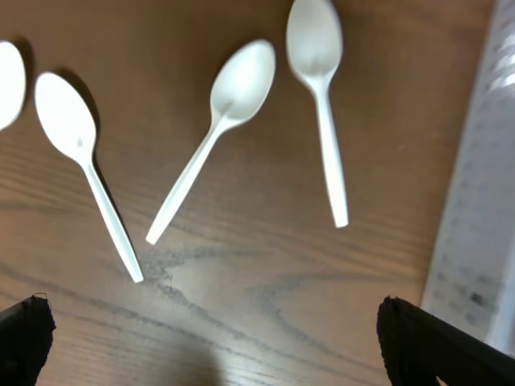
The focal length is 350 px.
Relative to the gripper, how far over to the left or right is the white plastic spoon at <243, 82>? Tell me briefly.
About 2 cm right.
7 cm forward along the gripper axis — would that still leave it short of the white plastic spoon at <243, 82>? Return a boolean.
True
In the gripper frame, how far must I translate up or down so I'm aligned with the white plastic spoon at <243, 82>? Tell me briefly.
Roughly 3 cm up.
